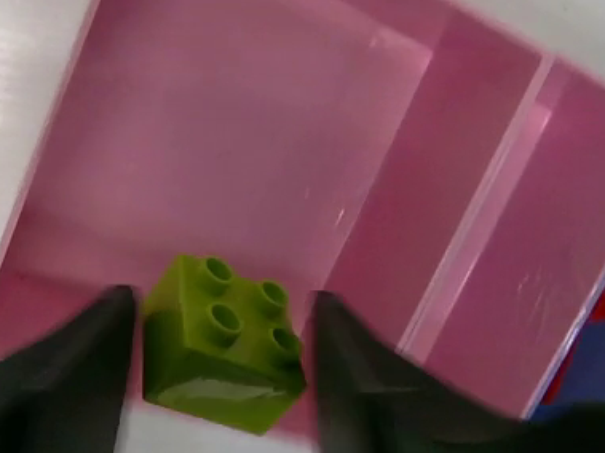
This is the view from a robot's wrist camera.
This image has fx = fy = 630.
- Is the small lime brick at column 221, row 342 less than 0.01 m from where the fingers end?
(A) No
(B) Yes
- A
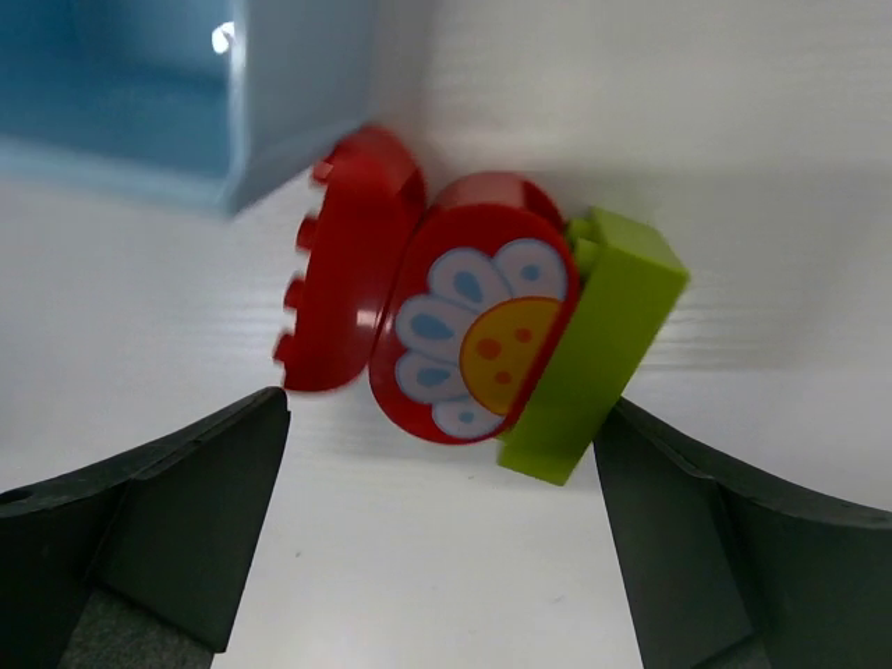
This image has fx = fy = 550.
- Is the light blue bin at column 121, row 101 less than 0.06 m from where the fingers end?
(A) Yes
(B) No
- B
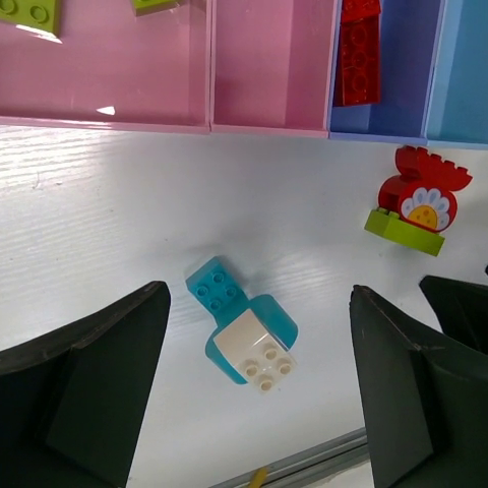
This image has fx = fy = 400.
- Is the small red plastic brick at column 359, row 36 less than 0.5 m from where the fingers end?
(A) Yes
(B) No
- A
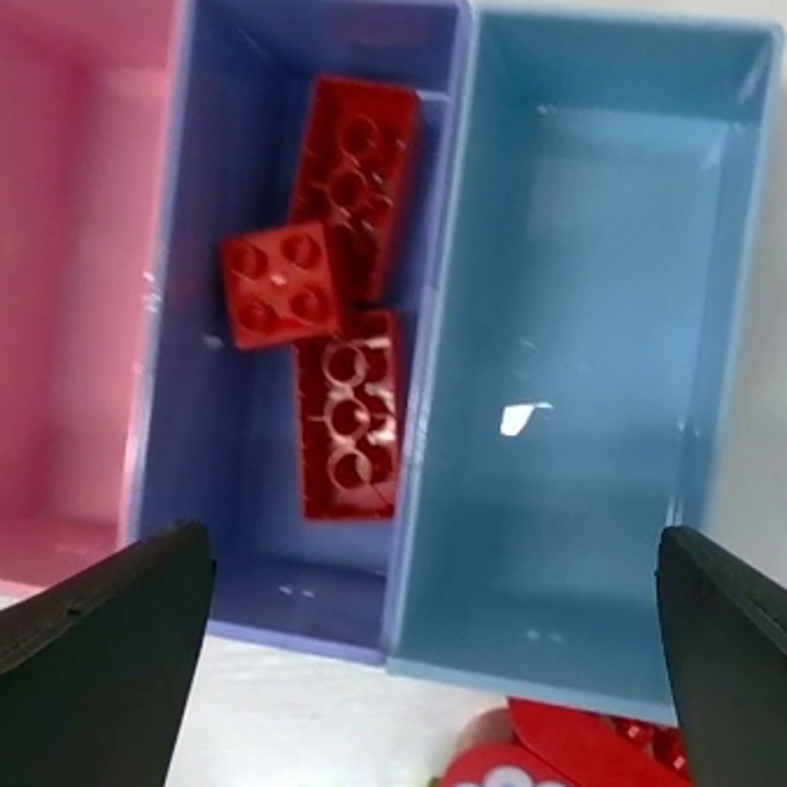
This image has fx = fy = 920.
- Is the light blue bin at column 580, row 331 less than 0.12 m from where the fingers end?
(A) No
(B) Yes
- A
